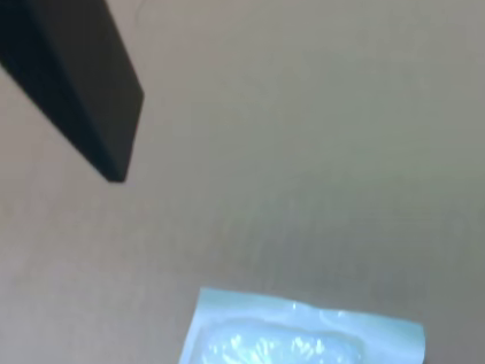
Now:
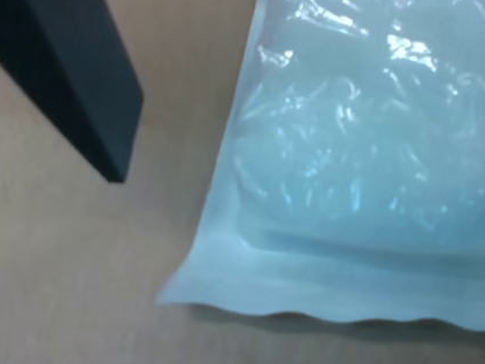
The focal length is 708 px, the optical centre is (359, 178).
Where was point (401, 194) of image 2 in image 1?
out of view
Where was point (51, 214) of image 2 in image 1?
out of view
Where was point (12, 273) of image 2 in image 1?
out of view
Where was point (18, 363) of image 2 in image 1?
out of view
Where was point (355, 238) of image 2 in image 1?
out of view
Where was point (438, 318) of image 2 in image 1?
out of view
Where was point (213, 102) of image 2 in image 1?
out of view
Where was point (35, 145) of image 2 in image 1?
out of view
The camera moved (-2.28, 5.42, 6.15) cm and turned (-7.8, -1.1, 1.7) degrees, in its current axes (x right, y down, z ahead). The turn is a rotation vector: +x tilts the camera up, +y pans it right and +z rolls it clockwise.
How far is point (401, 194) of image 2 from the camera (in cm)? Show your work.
In image 1: out of view, so can't triangulate
Depth by eye ≈ 12.3 cm
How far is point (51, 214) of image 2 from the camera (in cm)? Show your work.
In image 1: out of view, so can't triangulate
Depth by eye ≈ 14.7 cm
